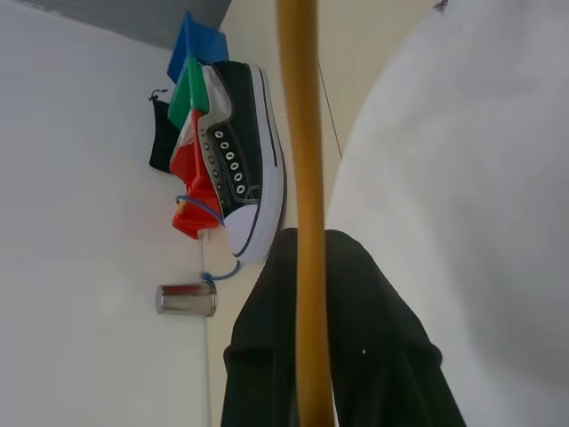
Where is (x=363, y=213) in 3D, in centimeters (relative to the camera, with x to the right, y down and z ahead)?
(5.7, -0.2, 25.3)

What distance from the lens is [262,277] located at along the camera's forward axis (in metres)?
0.069

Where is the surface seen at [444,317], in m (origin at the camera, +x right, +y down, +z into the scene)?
(0.086, 0.055, 0.188)

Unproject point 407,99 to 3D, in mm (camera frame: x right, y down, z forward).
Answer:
(76, -71, 215)

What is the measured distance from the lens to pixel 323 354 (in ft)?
0.197

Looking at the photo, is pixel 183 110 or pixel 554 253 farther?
pixel 183 110

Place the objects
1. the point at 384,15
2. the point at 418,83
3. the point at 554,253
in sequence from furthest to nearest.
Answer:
the point at 384,15 → the point at 418,83 → the point at 554,253

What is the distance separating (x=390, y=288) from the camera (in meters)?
0.066

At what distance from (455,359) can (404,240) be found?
7.2cm

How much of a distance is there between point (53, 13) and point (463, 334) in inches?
35.68

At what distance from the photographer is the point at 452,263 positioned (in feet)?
0.613

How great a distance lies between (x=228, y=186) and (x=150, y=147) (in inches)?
13.94

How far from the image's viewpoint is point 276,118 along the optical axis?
1.441 feet

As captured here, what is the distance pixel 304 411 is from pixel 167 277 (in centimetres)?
58.7

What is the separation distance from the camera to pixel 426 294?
19.9cm

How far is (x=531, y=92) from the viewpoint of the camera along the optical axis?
160 mm

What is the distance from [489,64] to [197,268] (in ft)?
1.831

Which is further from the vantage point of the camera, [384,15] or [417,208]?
[384,15]

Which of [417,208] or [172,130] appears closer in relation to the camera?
[417,208]

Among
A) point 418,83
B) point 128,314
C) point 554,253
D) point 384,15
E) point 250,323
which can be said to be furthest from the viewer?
point 128,314

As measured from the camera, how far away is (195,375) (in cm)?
55.5

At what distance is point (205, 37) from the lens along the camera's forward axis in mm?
624

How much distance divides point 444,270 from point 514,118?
0.084 metres
